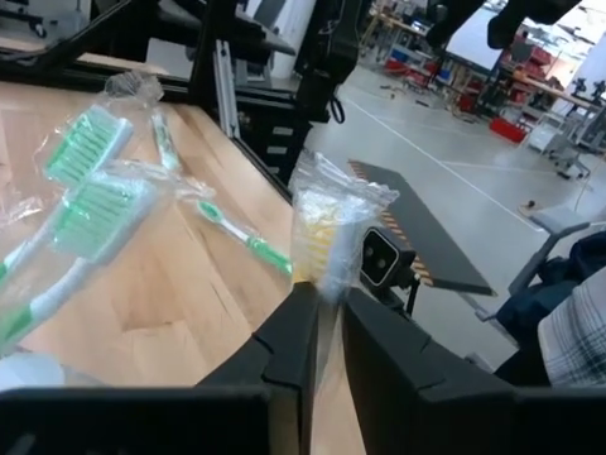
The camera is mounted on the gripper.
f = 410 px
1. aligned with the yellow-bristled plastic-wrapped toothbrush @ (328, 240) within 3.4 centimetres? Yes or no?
yes
